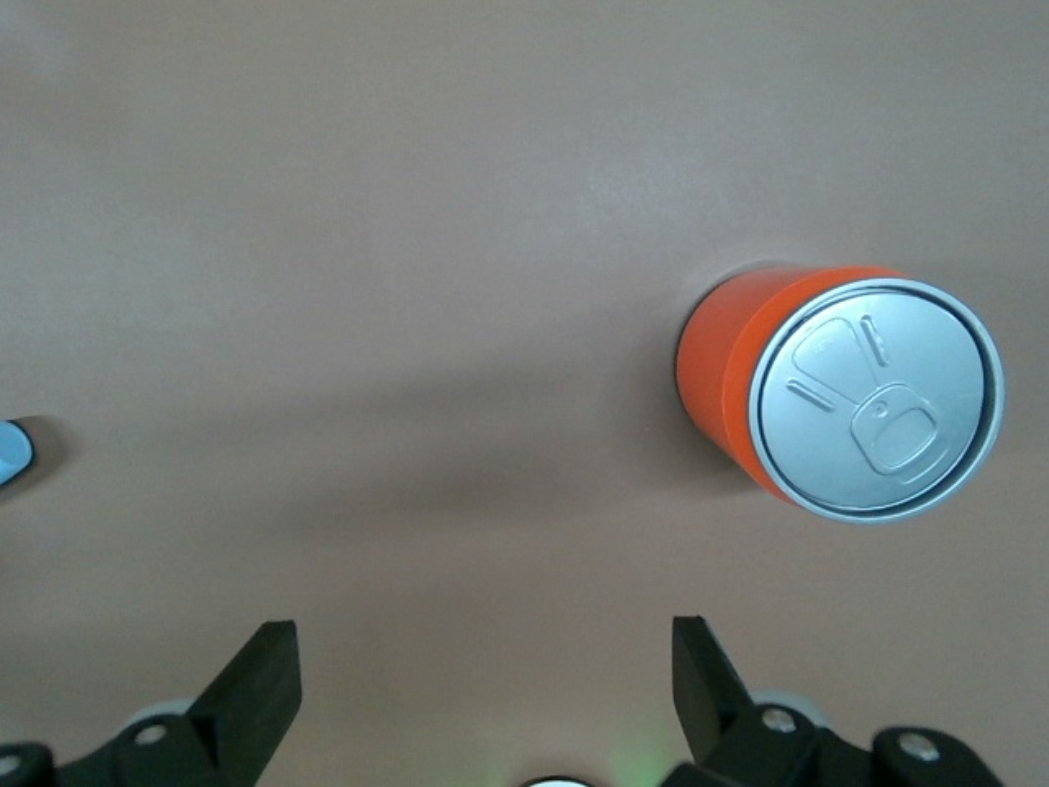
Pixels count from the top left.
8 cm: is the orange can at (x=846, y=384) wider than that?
Yep
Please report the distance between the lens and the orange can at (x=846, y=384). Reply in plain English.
In this image, the depth of the orange can at (x=846, y=384) is roughly 0.412 m.
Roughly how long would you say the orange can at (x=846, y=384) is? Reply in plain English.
The longest visible dimension of the orange can at (x=846, y=384) is 0.238 m.
